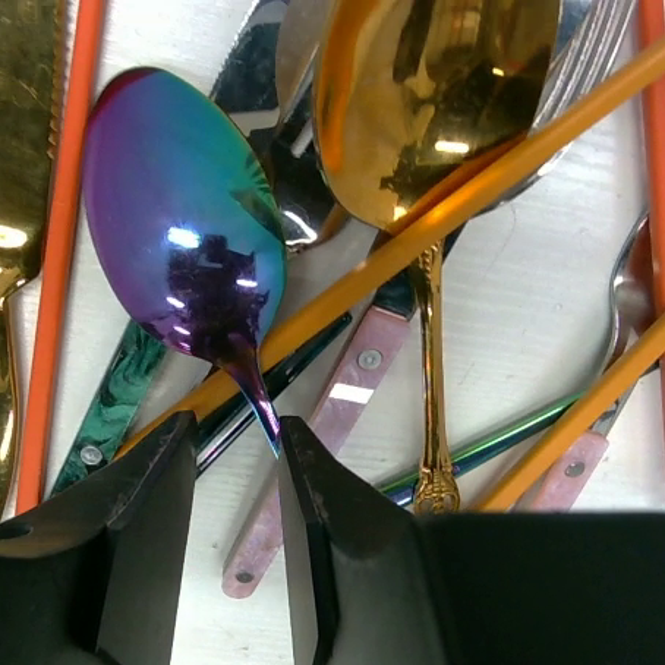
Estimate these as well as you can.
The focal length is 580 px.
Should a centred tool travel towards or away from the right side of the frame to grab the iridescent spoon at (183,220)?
away from
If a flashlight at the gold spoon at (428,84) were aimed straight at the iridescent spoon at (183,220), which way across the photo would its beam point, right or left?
left
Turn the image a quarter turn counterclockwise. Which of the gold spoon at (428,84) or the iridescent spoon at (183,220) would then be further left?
the gold spoon
